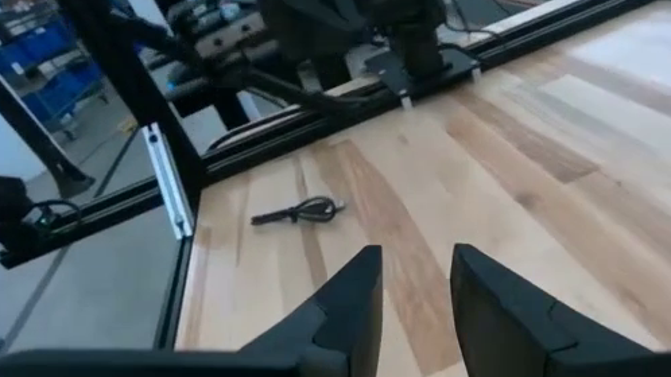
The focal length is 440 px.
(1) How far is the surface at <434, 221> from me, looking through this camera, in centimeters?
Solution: Roughly 39.8 cm.
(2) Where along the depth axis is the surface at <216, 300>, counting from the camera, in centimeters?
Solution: Maybe 42.2 cm.
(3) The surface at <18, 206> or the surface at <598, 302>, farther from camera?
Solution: The surface at <18, 206> lies farther out.
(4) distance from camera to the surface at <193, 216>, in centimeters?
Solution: Looks like 58.0 cm.
